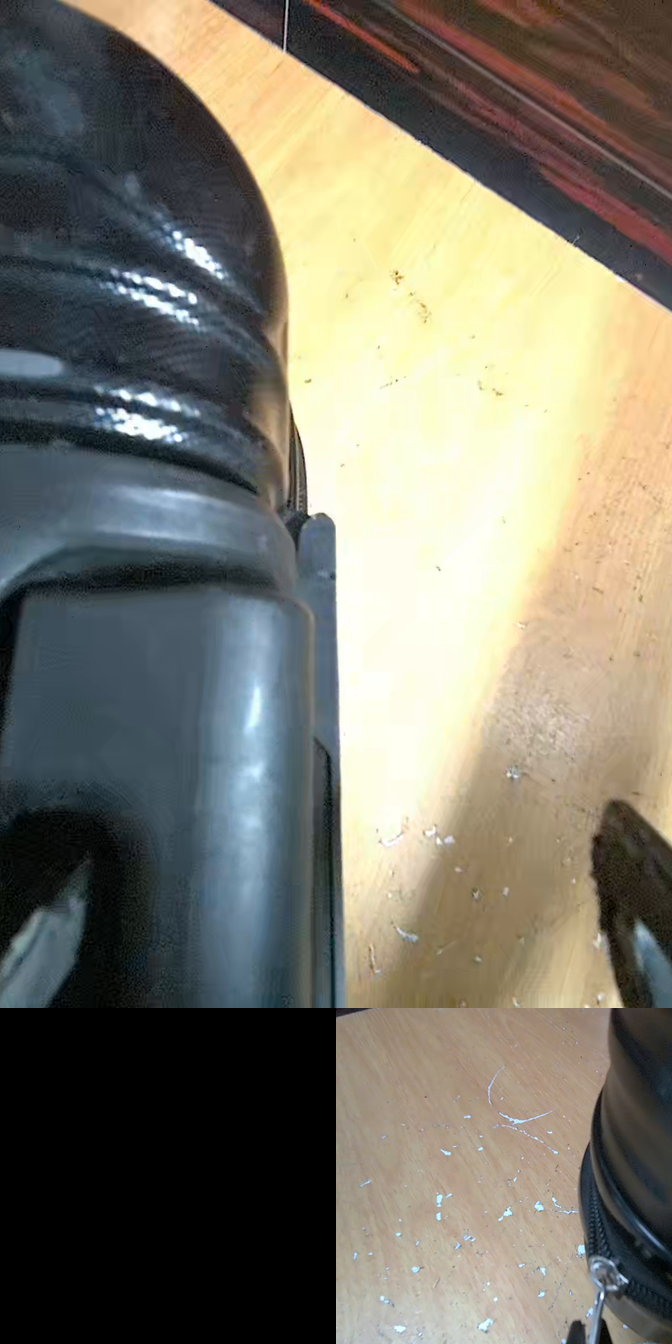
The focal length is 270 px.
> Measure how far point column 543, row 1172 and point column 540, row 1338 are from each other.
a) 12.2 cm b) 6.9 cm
a
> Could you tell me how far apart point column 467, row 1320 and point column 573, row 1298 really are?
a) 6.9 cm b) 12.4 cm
a
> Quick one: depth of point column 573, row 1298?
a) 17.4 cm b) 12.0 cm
a
